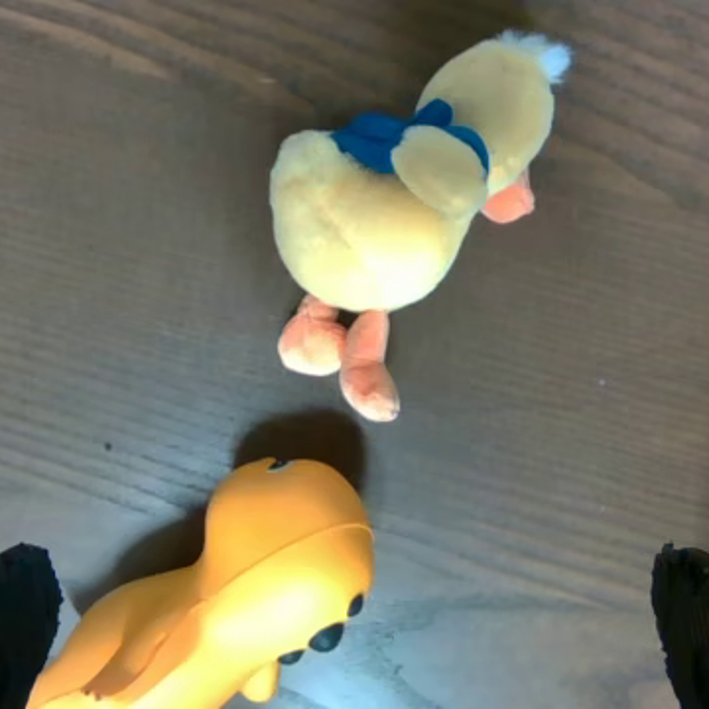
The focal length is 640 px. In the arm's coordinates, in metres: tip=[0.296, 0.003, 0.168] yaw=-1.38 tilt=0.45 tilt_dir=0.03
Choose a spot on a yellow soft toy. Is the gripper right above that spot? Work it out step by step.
Yellow soft toy: at (386, 184)
Spot straight below the gripper: (314, 429)
Error right in the image: about 0.021 m
Error up in the image: about 0.088 m
Image right, in the arm's axes = (cos(yaw), sin(yaw)) = (cos(-1.38), sin(-1.38)) = (0.190, -0.982)
Image up, in the arm's axes = (-sin(yaw), cos(yaw)) = (0.982, 0.190)
Move = error right * image right + error up * image up = 0.021 * (0.190, -0.982) + 0.088 * (0.982, 0.190) = (0.090, -0.004) m
New position = tip + move = (0.296, 0.003) + (0.090, -0.004) = (0.386, -0.001) m
Distance to move = sqrt(0.090^2 + (-0.004)^2) = 0.090 m
Lined up (within 0.02 m)? 0.090 >= 0.02, so no
